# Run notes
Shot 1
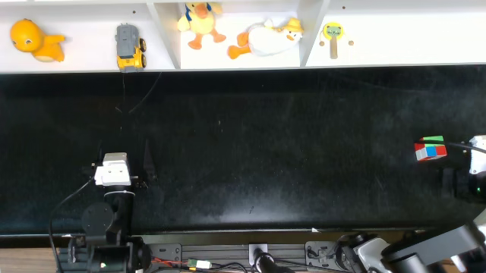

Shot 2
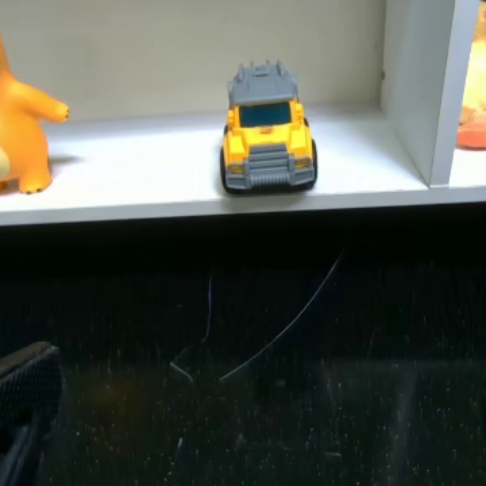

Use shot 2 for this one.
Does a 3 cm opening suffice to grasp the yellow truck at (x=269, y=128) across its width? No
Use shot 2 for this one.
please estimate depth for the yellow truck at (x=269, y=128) That's 27.1 cm.
